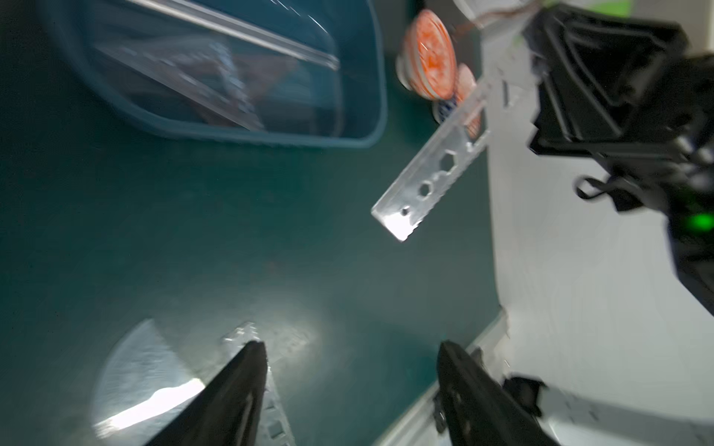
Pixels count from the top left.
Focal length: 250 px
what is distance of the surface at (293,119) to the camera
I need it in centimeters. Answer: 26.7cm
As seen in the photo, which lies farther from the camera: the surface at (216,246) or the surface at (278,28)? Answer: The surface at (278,28)
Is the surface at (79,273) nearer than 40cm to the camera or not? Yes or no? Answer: Yes
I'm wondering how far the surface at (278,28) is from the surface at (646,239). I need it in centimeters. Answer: 76.5cm
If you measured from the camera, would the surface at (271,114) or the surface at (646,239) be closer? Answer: The surface at (271,114)
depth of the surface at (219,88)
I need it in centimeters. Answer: 21.9cm
